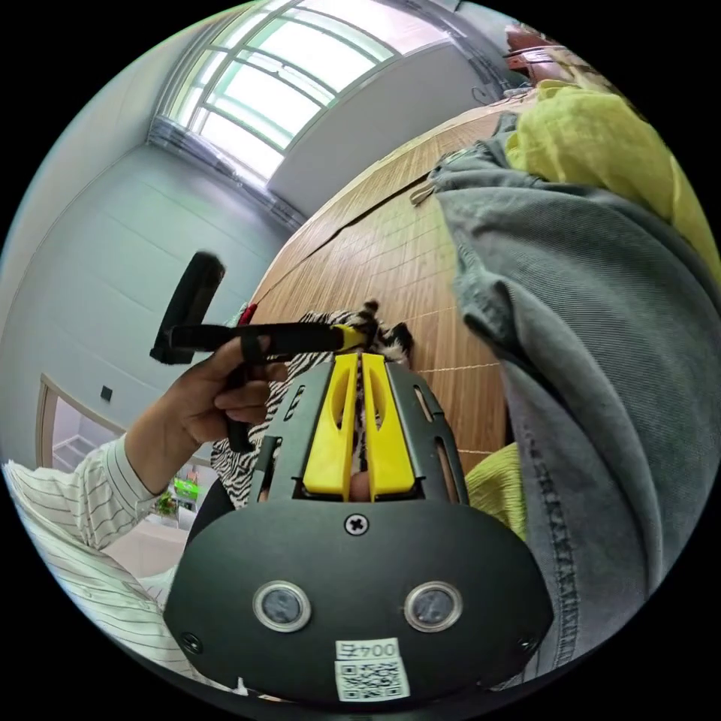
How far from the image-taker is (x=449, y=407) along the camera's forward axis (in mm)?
148

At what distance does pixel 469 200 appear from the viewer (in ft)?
0.377

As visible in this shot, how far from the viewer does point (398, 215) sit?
35.1cm

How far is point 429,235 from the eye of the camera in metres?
0.256

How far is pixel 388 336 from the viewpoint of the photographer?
19.6cm

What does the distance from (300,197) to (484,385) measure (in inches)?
83.89

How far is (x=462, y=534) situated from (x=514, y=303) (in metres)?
0.083

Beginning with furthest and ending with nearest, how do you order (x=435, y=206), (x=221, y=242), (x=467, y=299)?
(x=221, y=242)
(x=435, y=206)
(x=467, y=299)

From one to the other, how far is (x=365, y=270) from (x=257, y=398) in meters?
0.268

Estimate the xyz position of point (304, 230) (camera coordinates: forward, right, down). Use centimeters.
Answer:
(105.9, -34.7, -80.3)

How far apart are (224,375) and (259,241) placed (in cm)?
208.9

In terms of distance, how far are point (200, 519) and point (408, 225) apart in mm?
754

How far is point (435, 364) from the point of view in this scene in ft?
0.564

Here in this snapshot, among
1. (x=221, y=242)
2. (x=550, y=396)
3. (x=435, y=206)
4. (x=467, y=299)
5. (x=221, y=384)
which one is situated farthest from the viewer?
(x=221, y=242)

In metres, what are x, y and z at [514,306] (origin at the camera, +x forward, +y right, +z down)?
(0.070, 0.061, -0.025)

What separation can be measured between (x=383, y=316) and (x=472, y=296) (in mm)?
154

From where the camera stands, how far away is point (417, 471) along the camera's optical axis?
0.204 feet

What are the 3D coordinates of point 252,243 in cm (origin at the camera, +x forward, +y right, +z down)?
(159.1, -102.7, -114.4)

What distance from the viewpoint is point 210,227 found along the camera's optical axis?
4.278ft

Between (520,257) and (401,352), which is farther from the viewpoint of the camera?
(401,352)

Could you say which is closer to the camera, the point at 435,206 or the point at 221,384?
the point at 221,384

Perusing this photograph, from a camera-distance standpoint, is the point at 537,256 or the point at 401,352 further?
the point at 401,352

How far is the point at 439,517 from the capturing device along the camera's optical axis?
45mm
